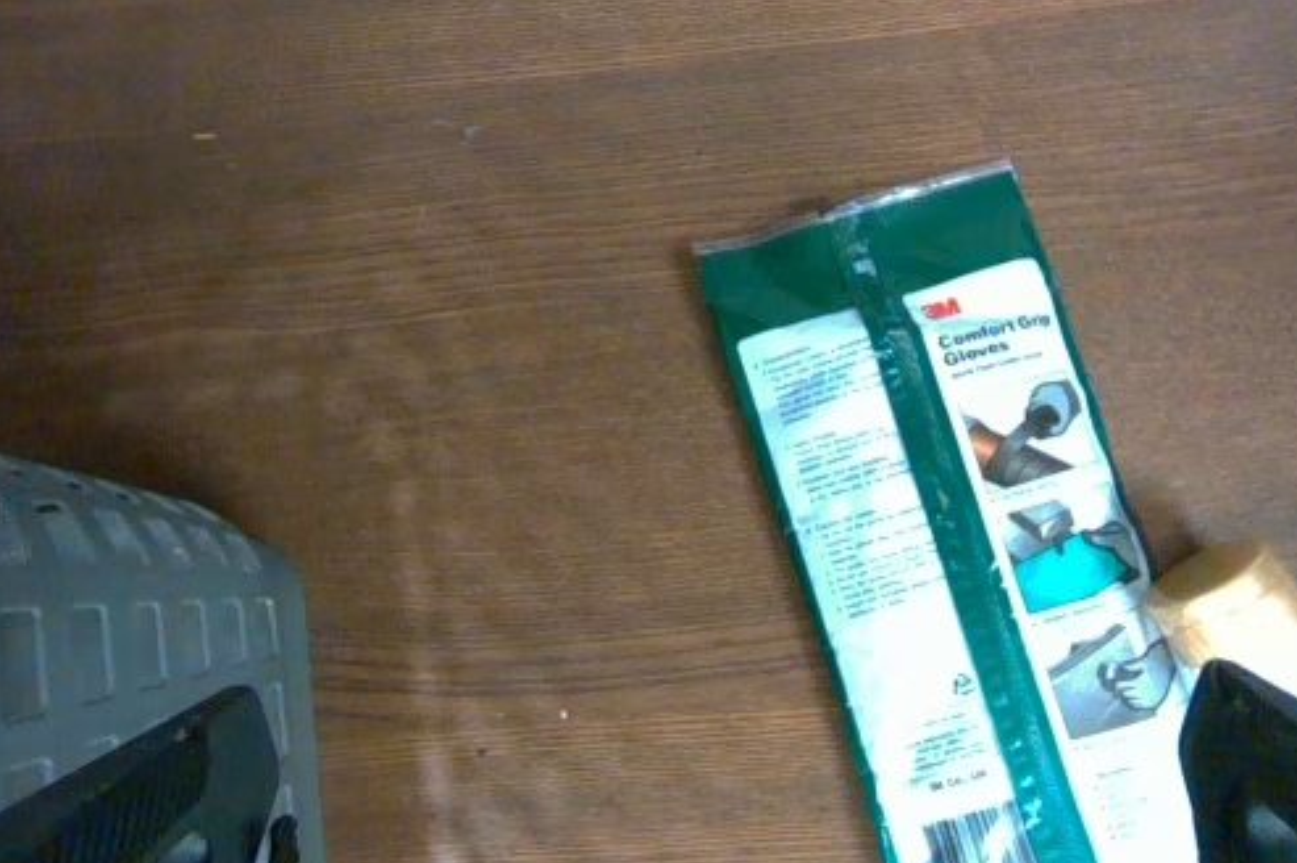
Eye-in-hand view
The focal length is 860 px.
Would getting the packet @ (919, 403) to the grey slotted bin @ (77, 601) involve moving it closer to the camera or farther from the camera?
closer

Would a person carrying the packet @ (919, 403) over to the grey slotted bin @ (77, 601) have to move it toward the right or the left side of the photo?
left

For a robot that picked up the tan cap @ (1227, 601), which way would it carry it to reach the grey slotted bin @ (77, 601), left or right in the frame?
left

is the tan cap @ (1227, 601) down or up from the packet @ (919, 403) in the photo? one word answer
down

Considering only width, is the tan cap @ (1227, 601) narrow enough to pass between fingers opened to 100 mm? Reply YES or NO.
YES

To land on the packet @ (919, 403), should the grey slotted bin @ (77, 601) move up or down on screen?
up

